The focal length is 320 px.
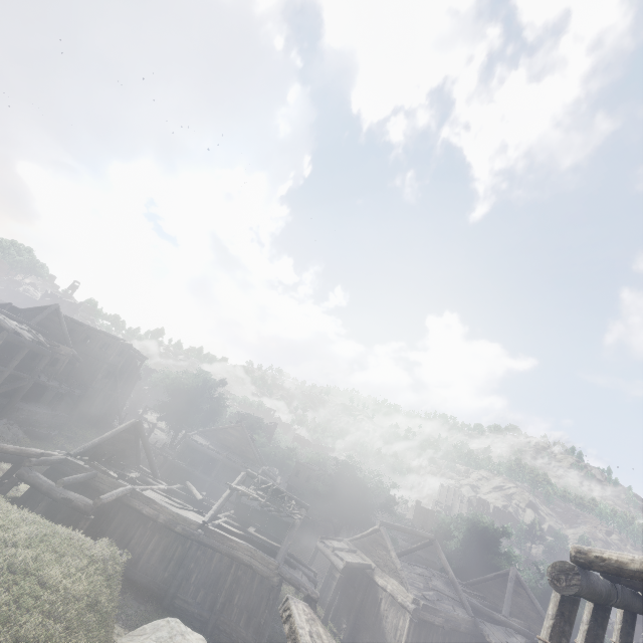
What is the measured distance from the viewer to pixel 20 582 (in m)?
7.69

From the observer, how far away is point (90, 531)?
16922mm

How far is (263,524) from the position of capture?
24.9 metres

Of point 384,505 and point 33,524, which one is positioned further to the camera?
point 384,505

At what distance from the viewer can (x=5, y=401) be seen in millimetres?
25984

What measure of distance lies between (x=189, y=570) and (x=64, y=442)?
65.8 feet

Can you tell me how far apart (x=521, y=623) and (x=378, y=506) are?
50.3 feet

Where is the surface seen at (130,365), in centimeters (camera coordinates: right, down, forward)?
(-2418, 552, 4062)

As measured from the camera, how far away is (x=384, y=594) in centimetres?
2112

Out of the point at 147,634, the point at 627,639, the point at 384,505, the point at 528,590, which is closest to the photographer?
the point at 627,639

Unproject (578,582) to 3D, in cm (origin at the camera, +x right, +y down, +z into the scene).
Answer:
(492, 500, 616)

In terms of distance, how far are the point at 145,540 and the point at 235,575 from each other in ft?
16.8

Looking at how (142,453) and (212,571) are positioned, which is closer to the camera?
(212,571)

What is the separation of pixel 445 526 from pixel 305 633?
1935 inches

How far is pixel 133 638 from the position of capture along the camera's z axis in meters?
12.0

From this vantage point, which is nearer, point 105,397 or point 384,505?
point 384,505

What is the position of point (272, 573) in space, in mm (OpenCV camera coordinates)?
(-2479, 12806, 16359)

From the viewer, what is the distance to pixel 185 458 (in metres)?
35.6

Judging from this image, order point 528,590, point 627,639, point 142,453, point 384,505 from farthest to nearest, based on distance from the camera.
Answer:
point 142,453 → point 384,505 → point 528,590 → point 627,639

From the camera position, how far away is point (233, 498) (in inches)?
1289

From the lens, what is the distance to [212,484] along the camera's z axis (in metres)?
34.6

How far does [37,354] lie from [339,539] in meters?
31.0

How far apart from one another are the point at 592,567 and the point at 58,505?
23122mm
